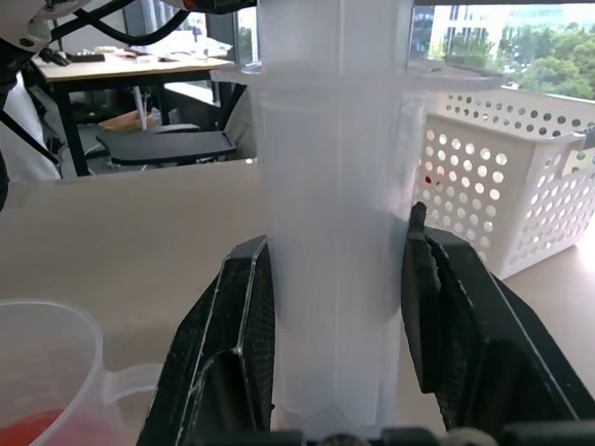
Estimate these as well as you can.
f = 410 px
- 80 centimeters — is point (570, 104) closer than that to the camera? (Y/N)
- Y.
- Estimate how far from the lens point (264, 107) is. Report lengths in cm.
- 7.8 centimeters.
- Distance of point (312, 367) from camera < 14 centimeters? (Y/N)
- Y.
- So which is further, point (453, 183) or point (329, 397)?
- Point (453, 183).
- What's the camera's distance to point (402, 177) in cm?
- 8.1 centimeters.
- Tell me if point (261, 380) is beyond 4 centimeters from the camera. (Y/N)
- Y.
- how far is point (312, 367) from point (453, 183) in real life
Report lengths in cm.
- 29.5 centimeters.
